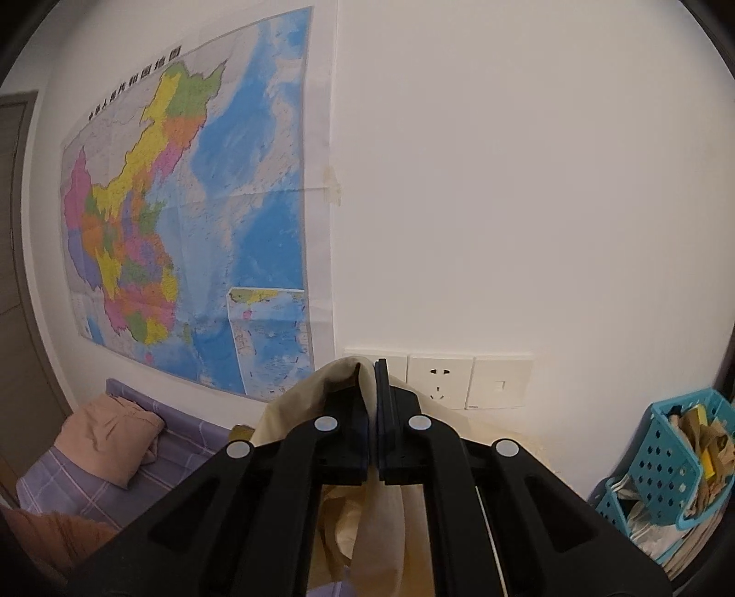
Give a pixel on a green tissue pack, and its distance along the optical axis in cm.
not found
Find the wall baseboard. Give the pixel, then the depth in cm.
not in this picture
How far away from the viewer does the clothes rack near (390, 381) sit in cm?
not found
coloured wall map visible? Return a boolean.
true
